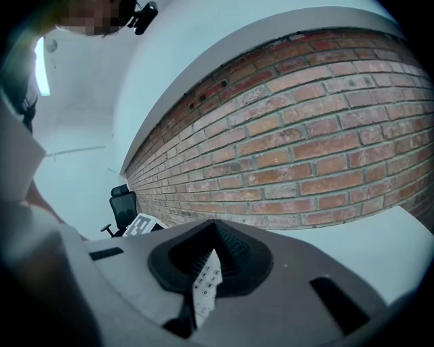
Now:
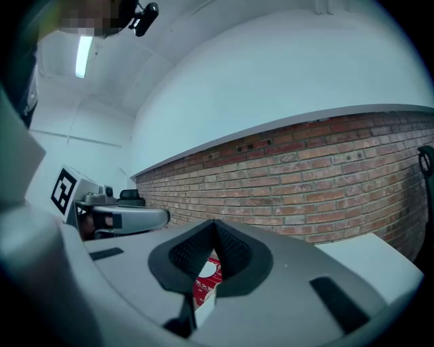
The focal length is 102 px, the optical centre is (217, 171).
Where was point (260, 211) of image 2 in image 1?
[228, 183]
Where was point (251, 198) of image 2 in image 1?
[214, 167]
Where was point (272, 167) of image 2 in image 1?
[232, 116]
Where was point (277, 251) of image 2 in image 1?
on the gripper
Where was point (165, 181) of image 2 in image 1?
[142, 169]
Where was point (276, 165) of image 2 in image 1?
[237, 110]
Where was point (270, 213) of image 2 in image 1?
[242, 183]
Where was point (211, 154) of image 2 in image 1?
[168, 124]
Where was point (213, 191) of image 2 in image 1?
[177, 167]
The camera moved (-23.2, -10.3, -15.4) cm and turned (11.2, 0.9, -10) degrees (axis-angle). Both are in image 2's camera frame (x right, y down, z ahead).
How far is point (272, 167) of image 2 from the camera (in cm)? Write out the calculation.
Match in image 1: (232, 116)
Lens distortion: too large to triangulate
Depth by eye ≈ 54.8 cm
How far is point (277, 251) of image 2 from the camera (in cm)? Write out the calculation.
Match in image 1: it moves with the camera, so can't triangulate
Depth by eye ≈ 5.1 cm
